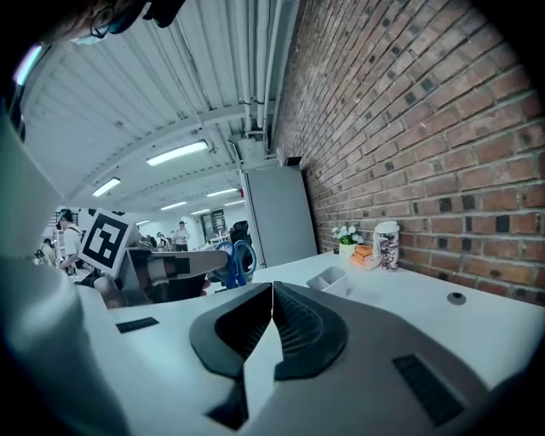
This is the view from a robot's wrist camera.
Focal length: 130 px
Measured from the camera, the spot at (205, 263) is 0.152 m away.
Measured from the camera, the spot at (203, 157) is 2.726 m away.
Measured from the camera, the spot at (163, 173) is 2.699 m away.
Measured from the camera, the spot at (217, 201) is 3.454 m away.
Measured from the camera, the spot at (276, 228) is 1.075 m away.
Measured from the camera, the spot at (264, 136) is 1.994 m away.
